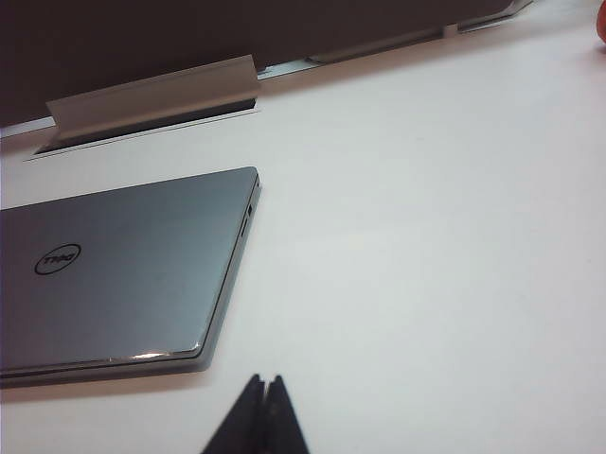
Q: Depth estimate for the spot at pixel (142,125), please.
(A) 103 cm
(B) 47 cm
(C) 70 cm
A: C
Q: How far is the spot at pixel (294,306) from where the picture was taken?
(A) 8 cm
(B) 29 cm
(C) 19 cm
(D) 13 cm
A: B
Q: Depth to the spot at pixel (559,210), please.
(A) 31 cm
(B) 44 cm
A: A
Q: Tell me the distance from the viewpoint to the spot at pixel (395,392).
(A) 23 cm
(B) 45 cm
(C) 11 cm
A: A
